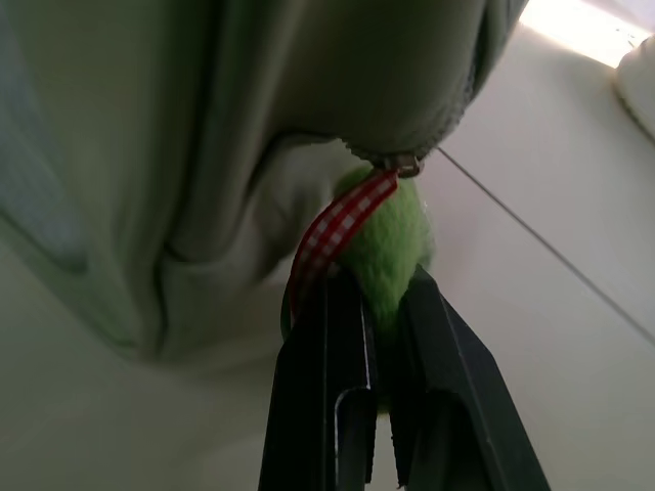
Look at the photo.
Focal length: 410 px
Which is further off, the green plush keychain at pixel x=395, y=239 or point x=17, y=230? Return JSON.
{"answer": "point x=17, y=230"}

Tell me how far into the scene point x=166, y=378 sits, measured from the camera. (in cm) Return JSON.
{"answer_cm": 8.9}

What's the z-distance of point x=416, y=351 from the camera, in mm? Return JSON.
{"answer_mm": 61}

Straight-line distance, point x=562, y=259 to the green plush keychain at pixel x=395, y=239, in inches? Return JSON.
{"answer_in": 5.6}

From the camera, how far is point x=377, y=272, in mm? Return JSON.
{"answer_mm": 70}

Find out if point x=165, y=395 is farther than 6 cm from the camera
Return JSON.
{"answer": true}

